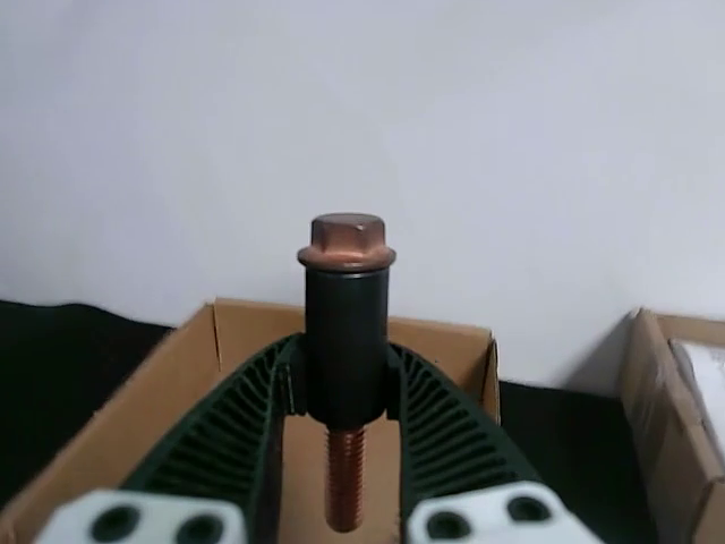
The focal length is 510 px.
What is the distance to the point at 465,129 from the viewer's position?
0.273 meters

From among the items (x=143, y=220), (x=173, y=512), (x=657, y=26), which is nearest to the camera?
(x=173, y=512)

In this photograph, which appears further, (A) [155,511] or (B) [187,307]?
(B) [187,307]

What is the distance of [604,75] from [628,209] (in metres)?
0.069

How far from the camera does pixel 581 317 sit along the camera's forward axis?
0.296 m

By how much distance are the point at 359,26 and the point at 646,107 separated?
5.78 inches

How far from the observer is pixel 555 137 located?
0.264m

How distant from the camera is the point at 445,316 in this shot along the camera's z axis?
31.6 centimetres

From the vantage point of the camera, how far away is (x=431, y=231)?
0.978 feet

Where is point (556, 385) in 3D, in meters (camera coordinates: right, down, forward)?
(0.123, 0.074, 0.317)

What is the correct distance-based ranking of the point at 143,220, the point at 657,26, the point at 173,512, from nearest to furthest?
the point at 173,512 < the point at 657,26 < the point at 143,220

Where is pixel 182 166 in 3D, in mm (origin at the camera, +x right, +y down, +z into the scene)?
(-107, -61, 317)

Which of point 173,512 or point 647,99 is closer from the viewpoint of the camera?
point 173,512

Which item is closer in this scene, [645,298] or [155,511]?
[155,511]

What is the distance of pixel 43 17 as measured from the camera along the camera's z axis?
0.982ft

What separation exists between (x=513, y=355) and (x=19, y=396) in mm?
299

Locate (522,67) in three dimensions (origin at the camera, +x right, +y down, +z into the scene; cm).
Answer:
(8.2, -9.8, 25.5)

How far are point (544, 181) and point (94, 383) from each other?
0.952 feet

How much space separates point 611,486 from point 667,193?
0.148 m

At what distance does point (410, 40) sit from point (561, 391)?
222 mm

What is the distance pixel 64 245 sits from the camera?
0.360m

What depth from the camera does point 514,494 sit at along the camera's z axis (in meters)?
0.076

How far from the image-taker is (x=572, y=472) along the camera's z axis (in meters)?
0.260
